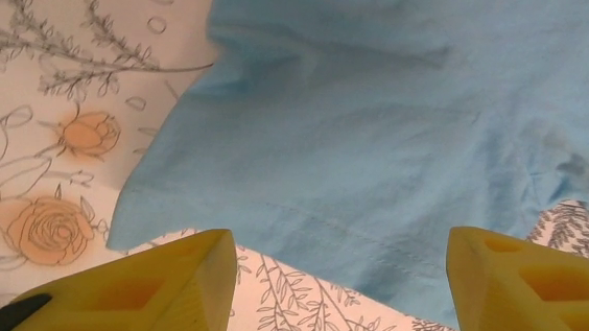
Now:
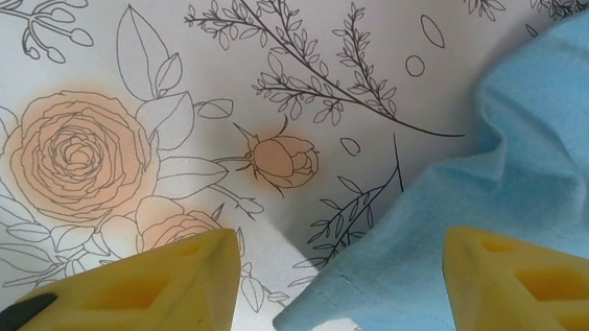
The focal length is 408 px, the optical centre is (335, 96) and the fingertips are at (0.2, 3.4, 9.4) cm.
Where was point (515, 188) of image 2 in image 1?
[265, 80]
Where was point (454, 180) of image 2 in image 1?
[213, 92]
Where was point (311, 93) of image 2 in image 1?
[87, 76]
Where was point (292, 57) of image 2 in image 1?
[60, 56]
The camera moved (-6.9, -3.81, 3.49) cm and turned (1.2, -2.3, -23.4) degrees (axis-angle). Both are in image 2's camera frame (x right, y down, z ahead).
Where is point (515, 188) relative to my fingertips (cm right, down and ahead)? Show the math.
Match in image 1: (265, 80)
Lens distortion: small
Without the rotation = (265, 80) rotated by (-1.2, 2.3, 23.4) degrees = (292, 65)
Disparity in x = 292 - 515 = -223 px
Pixels from centre = 292 - 335 = -43 px
Depth = (focal length · move right - pixels from centre · move ahead) / disparity = (408 · (-6.9) - (-43) · 3.49) / (-223) = (-2815.2 - (-150.07)) / (-223) = -2665.13 / (-223) = 12.0 cm
Right of the camera = (x - centre x) · depth / focal length = (515 - 335) · 12.0 / 408 = 5.3 cm
Down from the camera = (y - centre y) · depth / focal length = (188 - 96) · 12.0 / 408 = 2.7 cm
From the fingertips = (right, down, depth) - fingertips = (5.3, 2.7, 12.0) - (0.2, 3.4, 9.4) = (5.1, -0.7, 2.6) cm
Between the fingers? no
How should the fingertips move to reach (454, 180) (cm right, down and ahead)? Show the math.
Match in image 1: (213, 92)
Lens distortion: small
Without the rotation = (213, 92) rotated by (-1.2, 2.3, 23.4) degrees = (240, 56)
Disparity in x = 240 - 454 = -214 px
Pixels from centre = 240 - 335 = -95 px
Depth = (focal length · move right - pixels from centre · move ahead) / disparity = (408 · (-6.9) - (-95) · 3.49) / (-214) = (-2815.2 - (-331.55)) / (-214) = -2483.65 / (-214) = 11.6 cm
Right of the camera = (x - centre x) · depth / focal length = (454 - 335) · 11.6 / 408 = 3.4 cm
Down from the camera = (y - centre y) · depth / focal length = (180 - 96) · 11.6 / 408 = 2.4 cm
From the fingertips = (right, down, depth) - fingertips = (3.4, 2.4, 11.6) - (0.2, 3.4, 9.4) = (3.2, -1.0, 2.2) cm
Between the fingers? no
